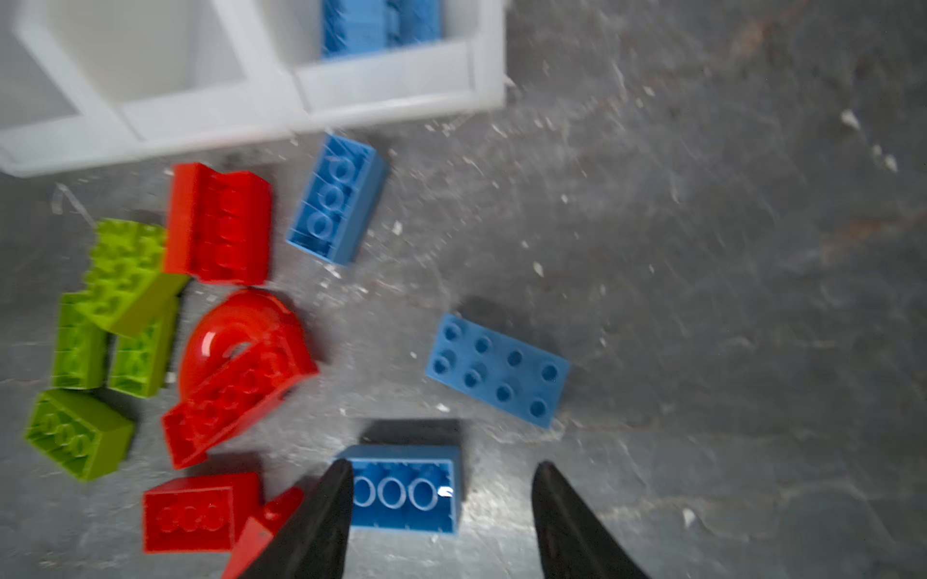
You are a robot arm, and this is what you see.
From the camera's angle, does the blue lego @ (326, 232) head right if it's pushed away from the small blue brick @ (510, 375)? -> No.
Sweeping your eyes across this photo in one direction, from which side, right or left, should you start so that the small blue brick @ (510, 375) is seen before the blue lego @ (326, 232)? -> Right.
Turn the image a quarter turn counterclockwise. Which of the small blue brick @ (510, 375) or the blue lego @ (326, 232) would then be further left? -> The blue lego.
